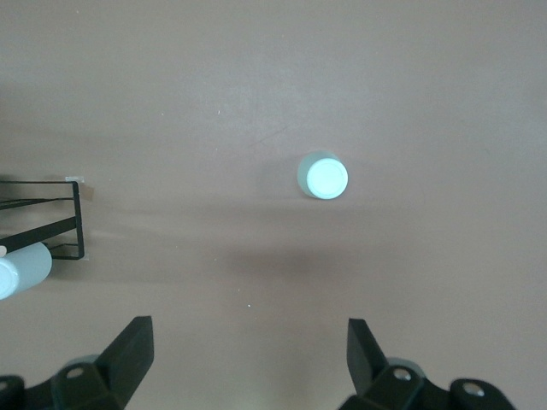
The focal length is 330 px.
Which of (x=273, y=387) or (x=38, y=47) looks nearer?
(x=38, y=47)

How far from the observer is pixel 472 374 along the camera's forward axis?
58.8 centimetres

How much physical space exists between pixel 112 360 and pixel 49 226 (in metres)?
0.454

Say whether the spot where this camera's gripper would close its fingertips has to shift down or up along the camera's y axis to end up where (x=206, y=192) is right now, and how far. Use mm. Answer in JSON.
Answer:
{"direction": "up", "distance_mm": 82}

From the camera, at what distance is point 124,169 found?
0.533 meters

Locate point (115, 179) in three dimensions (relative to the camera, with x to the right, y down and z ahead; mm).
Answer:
(-260, -43, 536)

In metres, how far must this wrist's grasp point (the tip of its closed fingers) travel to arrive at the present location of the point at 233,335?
0.453

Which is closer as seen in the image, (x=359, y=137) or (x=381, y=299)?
(x=359, y=137)

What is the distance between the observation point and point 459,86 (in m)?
0.506

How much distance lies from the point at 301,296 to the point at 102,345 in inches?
14.38

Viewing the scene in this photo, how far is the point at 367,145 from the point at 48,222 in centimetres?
54.1

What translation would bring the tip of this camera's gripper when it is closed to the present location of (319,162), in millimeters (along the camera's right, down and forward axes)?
(69, -118, 278)

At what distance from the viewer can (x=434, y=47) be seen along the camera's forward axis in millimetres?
496

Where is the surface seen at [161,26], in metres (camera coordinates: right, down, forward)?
(-0.173, -0.273, 0.496)

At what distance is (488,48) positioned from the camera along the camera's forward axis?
496mm

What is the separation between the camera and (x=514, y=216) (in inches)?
21.22

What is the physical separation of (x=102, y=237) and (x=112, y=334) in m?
0.177

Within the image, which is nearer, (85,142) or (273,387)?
(85,142)

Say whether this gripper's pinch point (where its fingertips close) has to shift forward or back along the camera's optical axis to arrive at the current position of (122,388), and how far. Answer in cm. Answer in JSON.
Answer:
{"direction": "back", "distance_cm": 4.3}

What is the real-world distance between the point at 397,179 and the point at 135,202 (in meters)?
0.429

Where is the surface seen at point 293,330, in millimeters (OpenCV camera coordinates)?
(31, 217, 577)

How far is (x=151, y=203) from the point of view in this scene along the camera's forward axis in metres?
0.542

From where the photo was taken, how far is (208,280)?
1.848 feet

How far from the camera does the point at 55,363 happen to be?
23.35 inches

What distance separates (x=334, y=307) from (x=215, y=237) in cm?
23.6
